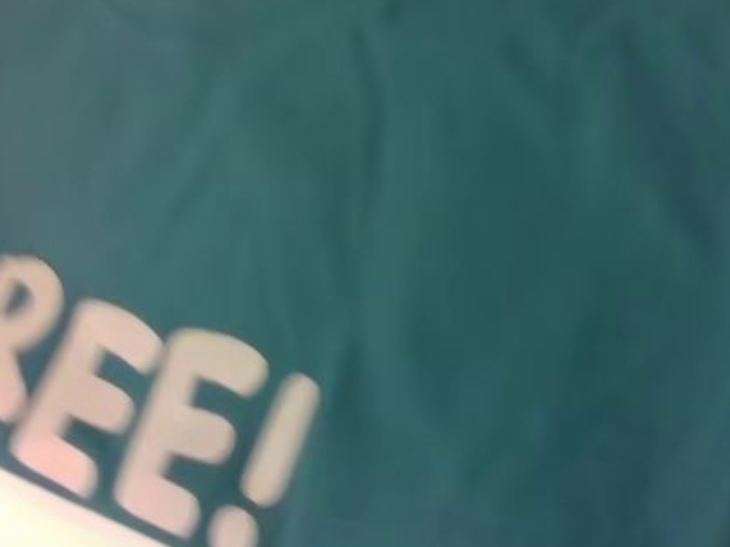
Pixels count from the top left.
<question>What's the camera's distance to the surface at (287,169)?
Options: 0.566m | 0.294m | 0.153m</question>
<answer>0.294m</answer>
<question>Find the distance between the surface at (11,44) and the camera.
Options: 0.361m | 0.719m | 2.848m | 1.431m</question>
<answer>0.361m</answer>
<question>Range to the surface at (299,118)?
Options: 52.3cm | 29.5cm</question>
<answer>29.5cm</answer>
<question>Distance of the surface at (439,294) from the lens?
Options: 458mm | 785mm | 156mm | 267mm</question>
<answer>267mm</answer>
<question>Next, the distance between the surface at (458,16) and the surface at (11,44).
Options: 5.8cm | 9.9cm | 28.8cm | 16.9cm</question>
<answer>16.9cm</answer>
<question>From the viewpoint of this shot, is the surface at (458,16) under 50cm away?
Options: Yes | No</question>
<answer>Yes</answer>
